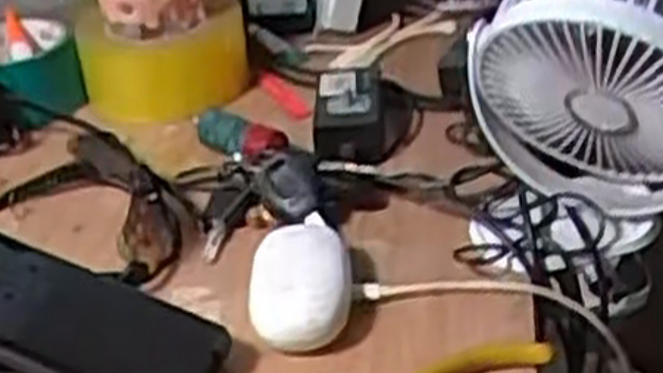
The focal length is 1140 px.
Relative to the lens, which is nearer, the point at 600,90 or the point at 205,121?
the point at 600,90

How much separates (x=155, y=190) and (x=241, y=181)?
0.063m

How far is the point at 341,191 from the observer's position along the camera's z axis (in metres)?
0.748

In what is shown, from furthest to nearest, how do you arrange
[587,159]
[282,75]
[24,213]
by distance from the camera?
[282,75] → [24,213] → [587,159]

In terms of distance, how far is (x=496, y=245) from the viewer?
2.220ft

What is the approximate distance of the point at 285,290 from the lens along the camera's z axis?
624 millimetres

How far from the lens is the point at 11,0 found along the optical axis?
3.727 ft

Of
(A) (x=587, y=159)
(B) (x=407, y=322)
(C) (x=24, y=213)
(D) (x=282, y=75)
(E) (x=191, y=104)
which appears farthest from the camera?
(E) (x=191, y=104)

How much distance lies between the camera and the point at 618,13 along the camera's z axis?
1.952 ft

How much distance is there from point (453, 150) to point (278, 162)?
0.450 ft

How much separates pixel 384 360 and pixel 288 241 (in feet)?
0.323

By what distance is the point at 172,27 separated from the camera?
95.5 cm

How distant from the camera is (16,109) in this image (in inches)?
34.71

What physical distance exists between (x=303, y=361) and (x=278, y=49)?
522mm

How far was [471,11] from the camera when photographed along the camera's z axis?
3.357ft

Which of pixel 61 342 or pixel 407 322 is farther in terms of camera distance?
pixel 407 322

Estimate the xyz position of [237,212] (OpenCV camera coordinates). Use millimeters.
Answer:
(-62, 17, 749)

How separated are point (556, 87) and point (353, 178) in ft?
0.551

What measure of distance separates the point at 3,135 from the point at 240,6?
259 millimetres

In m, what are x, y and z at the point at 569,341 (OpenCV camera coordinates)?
(0.139, 0.091, 0.663)

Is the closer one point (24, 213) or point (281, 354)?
point (281, 354)

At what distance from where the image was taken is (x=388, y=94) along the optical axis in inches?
34.14

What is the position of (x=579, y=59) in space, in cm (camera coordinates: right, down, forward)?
(13.4, -6.9, 61.7)
